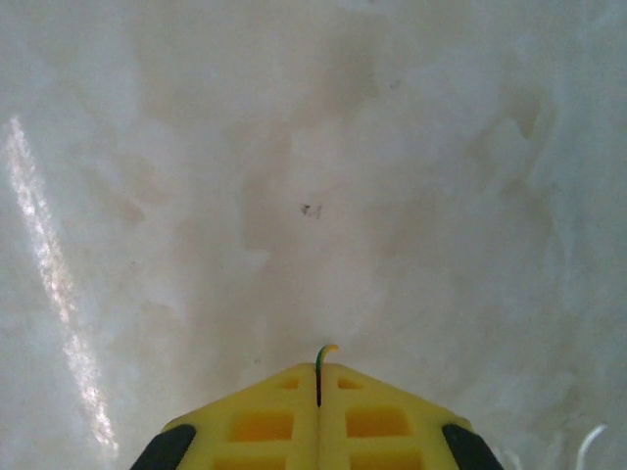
Operator: How far is point (x=267, y=273) from me, looking through this camera, in mm?
Robot: 99
Operator: Report the depth difference of point (x=374, y=319) with respect to point (x=119, y=127). Give it in mm.
Robot: 22
Operator: What's the camera's distance to point (x=109, y=355), in mm?
Robot: 95
Operator: What is the direct line distance between point (x=227, y=296) and point (x=119, y=127), in mm?
Robot: 47
Operator: whats closer to the camera point (x=554, y=283) or point (x=227, y=296)
Robot: point (x=227, y=296)
